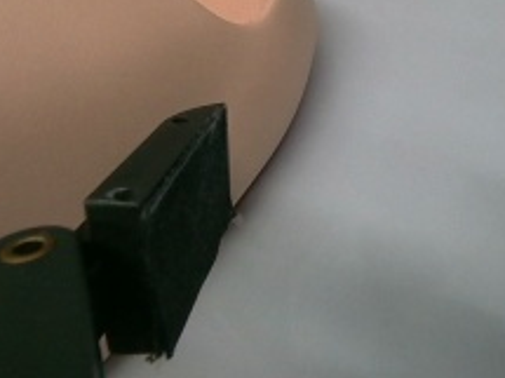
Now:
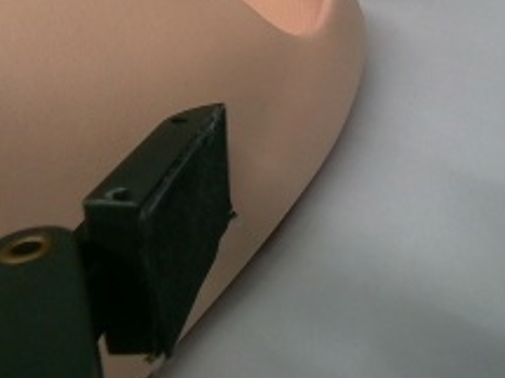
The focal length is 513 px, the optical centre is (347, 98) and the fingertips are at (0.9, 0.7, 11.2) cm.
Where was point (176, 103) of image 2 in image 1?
[115, 95]
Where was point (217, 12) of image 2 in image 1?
[160, 7]
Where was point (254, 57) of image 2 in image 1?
[198, 48]
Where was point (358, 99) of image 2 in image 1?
[310, 86]
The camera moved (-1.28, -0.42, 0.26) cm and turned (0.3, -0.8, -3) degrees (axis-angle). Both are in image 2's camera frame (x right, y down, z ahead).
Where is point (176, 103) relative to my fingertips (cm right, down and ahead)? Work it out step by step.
In image 1: (115, 95)
Lens distortion: small
With the camera's turn undone = (115, 95) rotated by (-0.3, 0.8, 3) degrees = (124, 86)
Disparity in x = 124 - 176 = -52 px
Pixels from centre = 124 - 347 = -223 px
Depth = (focal length * move right - pixels from centre * move ahead) / disparity = (513 * (-1.28) - (-223) * 0.26) / (-52) = (-656.64 - (-57.98)) / (-52) = -598.66 / (-52) = 11.5 cm
Right of the camera = (x - centre x) * depth / focal length = (176 - 347) * 11.5 / 513 = -3.8 cm
Down from the camera = (y - centre y) * depth / focal length = (103 - 98) * 11.5 / 513 = 0.1 cm
Offset = (right, down, depth) - fingertips = (-3.8, 0.1, 11.5) - (0.9, 0.7, 11.2) = (-4.7, -0.6, 0.3) cm
Is that point where the fingertips would close? maybe
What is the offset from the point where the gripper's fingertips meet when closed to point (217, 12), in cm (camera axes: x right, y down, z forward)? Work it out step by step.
In image 1: (160, 7)
Lens distortion: small
With the camera's turn undone = (160, 7) rotated by (-0.3, 0.8, 3) degrees = (173, 1)
Disparity in x = 173 - 217 = -44 px
Pixels from centre = 173 - 347 = -174 px
Depth = (focal length * move right - pixels from centre * move ahead) / disparity = (513 * (-1.28) - (-174) * 0.26) / (-44) = (-656.64 - (-45.24)) / (-44) = -611.4 / (-44) = 13.9 cm
Right of the camera = (x - centre x) * depth / focal length = (217 - 347) * 13.9 / 513 = -3.5 cm
Down from the camera = (y - centre y) * depth / focal length = (12 - 98) * 13.9 / 513 = -2.3 cm
Offset = (right, down, depth) - fingertips = (-3.5, -2.3, 13.9) - (0.9, 0.7, 11.2) = (-4.4, -3.0, 2.7) cm
Is that point where the fingertips would close? no
